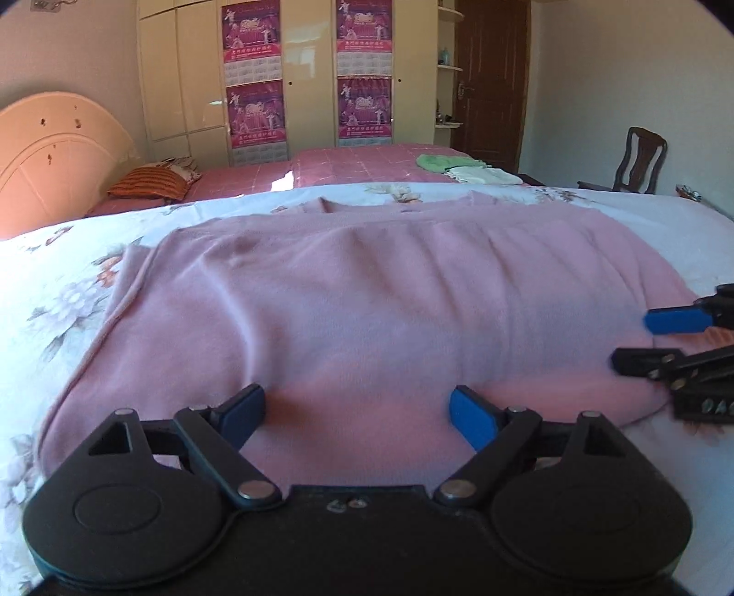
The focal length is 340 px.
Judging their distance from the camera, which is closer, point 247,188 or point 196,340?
point 196,340

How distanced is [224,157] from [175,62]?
804 millimetres

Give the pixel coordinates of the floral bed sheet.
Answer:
(60, 284)

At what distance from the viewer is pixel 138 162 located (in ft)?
5.205

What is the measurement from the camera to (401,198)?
0.351 m

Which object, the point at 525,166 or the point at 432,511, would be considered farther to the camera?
the point at 525,166

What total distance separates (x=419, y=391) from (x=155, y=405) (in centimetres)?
13.1

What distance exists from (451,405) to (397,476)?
0.039 meters

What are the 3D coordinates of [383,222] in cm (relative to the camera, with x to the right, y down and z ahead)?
(2.1, -7.7, 28.6)

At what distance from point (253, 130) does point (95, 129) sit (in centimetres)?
110.6

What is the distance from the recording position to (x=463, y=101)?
247.9 centimetres

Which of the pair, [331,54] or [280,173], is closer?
[280,173]

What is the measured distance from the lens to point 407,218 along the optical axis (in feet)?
0.994

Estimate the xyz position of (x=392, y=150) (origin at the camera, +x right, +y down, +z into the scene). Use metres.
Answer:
(0.176, -0.852, 1.653)

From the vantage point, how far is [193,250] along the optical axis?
0.249m

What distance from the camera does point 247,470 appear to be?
6.7cm

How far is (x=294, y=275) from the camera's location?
208 millimetres

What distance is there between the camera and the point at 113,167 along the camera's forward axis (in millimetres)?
1299
